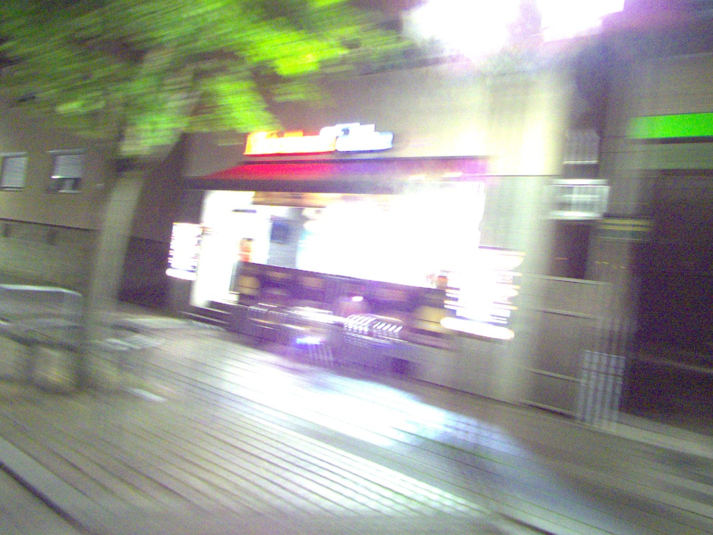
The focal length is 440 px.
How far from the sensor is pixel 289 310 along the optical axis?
8747 millimetres

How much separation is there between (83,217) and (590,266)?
49.2ft

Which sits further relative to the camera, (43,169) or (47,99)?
(43,169)

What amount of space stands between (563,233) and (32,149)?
16845 mm

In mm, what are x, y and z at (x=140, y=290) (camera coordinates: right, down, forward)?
(-6740, 700, 13953)

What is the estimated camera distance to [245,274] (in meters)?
9.53

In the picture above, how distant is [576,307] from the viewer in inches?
236

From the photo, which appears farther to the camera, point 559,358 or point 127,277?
point 127,277

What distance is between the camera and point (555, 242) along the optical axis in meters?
7.41

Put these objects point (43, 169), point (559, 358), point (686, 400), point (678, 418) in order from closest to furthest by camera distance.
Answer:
point (559, 358) → point (678, 418) → point (686, 400) → point (43, 169)

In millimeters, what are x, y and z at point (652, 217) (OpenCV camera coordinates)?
(5249, -857, 7663)

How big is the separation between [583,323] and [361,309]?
361cm

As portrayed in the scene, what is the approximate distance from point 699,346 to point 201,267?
1134 inches

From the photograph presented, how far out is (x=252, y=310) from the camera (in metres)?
9.28

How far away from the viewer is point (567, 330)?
19.8ft

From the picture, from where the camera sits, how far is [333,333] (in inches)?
302

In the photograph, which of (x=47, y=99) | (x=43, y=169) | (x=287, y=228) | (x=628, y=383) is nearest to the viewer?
(x=47, y=99)

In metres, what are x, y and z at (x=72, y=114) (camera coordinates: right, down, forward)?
(-3.22, -1.67, 5.15)

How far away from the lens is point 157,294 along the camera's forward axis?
13337mm

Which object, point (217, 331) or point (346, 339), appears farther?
point (217, 331)

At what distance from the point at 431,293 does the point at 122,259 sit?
10271 mm

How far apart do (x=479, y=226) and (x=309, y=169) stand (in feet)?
10.5

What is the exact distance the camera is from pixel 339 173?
7.28 metres
